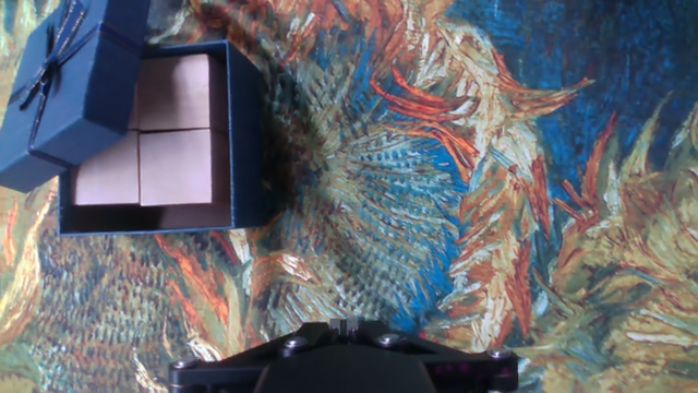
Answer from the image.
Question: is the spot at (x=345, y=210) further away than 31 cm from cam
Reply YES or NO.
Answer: YES

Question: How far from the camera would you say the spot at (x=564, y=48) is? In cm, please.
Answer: Around 41.8 cm.

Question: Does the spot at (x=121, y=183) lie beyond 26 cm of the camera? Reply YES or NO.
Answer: YES

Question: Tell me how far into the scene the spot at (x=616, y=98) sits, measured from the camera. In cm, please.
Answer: That's 41.0 cm.

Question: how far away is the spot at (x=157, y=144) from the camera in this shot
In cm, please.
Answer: Depth: 39.5 cm.

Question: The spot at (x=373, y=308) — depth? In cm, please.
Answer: Close to 42.5 cm.

